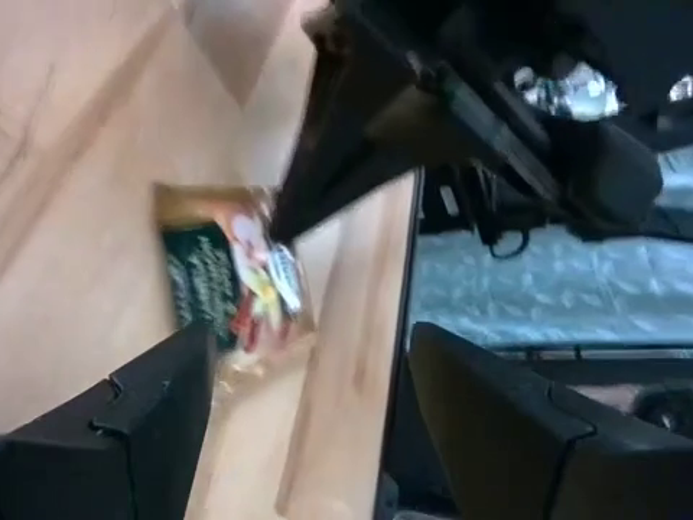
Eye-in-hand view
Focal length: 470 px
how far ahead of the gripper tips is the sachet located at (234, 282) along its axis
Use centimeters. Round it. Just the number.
4

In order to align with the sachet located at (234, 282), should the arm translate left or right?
left

